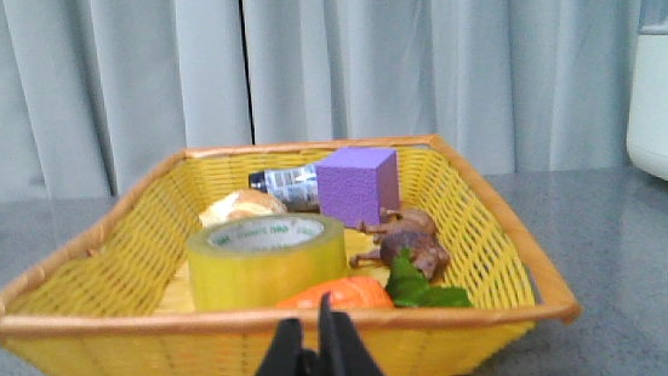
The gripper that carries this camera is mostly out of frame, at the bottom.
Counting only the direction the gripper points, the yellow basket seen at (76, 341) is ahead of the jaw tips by 144 mm.
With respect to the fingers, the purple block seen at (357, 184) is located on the right.
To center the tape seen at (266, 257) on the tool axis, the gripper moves 28 mm left and 92 mm down.
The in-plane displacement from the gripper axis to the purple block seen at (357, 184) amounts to 41 mm right and 106 mm down.
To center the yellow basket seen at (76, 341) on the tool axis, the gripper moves 112 mm left and 93 mm down.
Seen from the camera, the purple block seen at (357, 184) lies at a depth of 536 mm.
